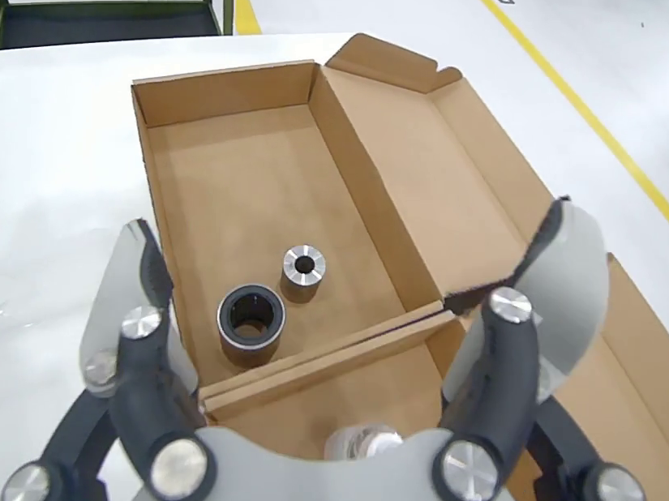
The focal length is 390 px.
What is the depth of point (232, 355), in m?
0.311
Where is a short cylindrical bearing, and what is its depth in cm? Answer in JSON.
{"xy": [252, 316], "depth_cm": 32.0}
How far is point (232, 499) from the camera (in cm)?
5.4
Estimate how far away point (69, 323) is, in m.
0.328
